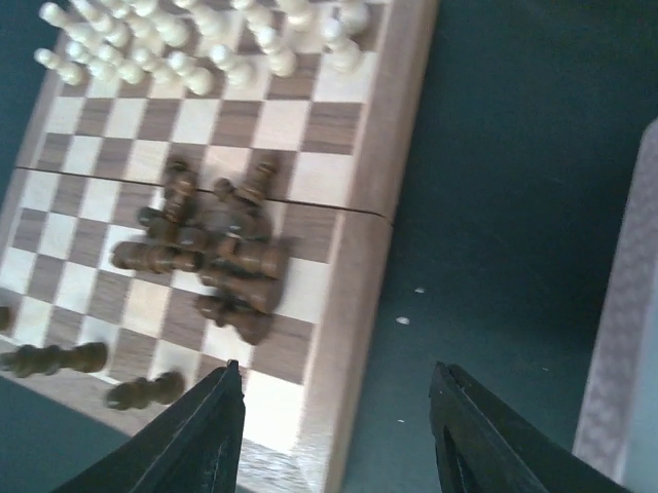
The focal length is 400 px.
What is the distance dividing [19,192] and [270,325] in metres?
0.236

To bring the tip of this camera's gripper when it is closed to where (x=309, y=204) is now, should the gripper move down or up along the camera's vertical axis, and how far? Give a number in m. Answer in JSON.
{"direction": "up", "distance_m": 0.056}

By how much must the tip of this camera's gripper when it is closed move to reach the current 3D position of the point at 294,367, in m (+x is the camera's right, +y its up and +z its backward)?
(-0.017, -0.025, -0.100)

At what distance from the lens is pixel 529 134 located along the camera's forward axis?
0.202 m

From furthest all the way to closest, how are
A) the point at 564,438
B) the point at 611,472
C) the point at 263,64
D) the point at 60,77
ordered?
the point at 60,77
the point at 263,64
the point at 564,438
the point at 611,472

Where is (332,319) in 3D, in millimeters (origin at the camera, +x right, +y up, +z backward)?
(4, -35, -193)

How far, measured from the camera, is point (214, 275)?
8.10 inches

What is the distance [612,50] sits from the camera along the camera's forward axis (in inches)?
7.72

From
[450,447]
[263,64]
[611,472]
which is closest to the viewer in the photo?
[450,447]

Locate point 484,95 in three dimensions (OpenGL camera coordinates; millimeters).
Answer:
(86, 82, -214)

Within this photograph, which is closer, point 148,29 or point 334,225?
point 334,225

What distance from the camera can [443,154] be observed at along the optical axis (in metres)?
0.215

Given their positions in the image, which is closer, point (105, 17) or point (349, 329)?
point (349, 329)

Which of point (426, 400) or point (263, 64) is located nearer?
point (426, 400)

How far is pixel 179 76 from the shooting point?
261 millimetres

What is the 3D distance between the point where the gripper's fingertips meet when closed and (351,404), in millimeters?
107

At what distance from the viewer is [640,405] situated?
126mm

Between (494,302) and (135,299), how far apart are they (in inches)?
7.87

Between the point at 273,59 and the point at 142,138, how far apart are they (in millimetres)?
105

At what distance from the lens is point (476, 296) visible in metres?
0.196

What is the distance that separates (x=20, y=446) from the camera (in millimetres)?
281

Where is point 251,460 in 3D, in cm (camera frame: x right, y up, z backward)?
(-3.6, -10.4, -19.5)

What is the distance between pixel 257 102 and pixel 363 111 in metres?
0.066

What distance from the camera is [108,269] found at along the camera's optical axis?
25.1 centimetres

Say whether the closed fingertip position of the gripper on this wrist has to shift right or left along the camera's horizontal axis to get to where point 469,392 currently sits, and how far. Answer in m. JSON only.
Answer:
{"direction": "right", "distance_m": 0.024}

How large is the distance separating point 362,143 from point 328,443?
5.73 inches

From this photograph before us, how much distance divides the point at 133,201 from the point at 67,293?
0.247 feet
